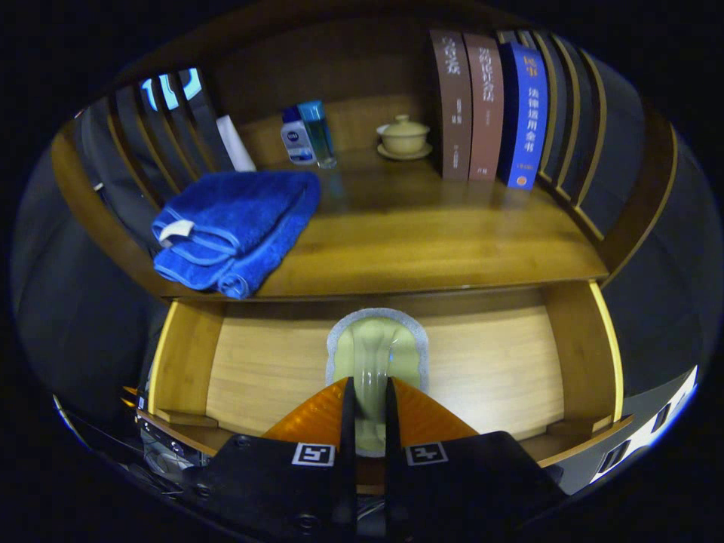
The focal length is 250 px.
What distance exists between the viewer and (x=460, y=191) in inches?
10.81

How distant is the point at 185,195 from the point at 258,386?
0.30 meters

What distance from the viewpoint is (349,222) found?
26.5cm

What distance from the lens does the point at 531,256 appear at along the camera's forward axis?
0.19m

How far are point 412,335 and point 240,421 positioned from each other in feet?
0.92

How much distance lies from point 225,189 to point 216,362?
0.909ft

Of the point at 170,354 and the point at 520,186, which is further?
the point at 520,186

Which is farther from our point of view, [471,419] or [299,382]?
[299,382]

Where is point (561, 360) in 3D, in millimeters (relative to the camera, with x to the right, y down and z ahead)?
(247, 124, 212)

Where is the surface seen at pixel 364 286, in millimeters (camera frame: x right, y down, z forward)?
(2, 14, 207)

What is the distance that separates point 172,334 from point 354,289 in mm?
243

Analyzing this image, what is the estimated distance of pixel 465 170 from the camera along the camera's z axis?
275mm

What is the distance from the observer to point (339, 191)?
314 mm

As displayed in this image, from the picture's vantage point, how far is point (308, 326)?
318 millimetres

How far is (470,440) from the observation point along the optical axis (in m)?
0.06

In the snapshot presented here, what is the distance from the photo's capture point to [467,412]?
213 millimetres

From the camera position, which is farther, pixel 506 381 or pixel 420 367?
pixel 506 381
